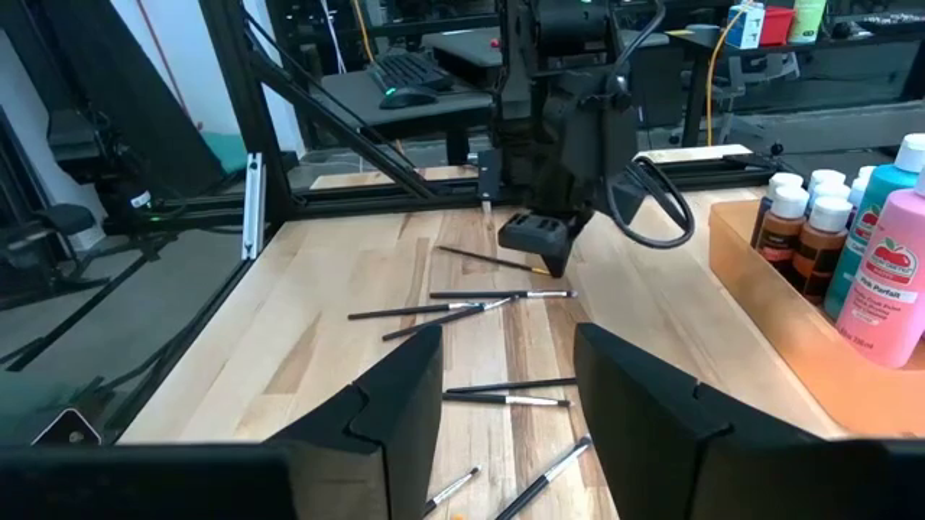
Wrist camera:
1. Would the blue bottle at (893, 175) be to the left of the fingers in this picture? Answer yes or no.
No
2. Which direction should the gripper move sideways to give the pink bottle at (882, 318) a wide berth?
left
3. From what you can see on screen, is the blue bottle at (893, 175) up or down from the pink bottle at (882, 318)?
up
